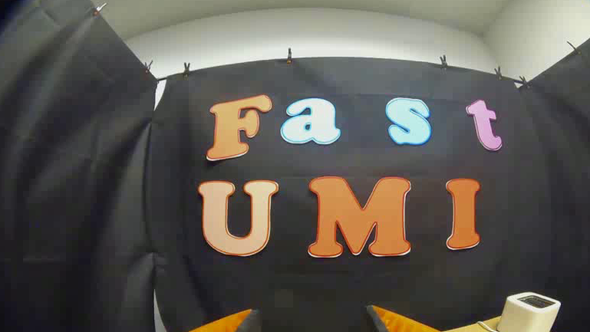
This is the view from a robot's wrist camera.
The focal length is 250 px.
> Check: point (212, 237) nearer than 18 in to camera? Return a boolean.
False
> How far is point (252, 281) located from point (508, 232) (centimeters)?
103.4 cm
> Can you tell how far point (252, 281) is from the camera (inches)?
30.7 in
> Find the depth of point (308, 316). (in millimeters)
723 mm
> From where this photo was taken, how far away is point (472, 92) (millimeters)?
897 mm
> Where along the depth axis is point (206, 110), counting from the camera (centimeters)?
101.4 cm
